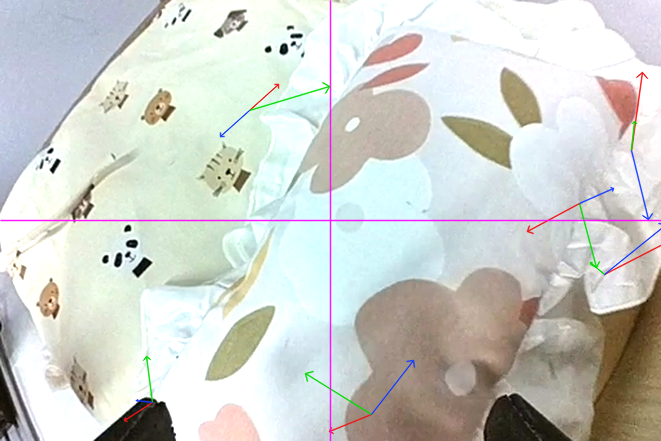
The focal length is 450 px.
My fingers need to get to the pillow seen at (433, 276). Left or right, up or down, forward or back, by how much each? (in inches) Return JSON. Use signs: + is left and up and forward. {"left_in": -1.2, "up_in": 0.4, "forward_in": 1.8}
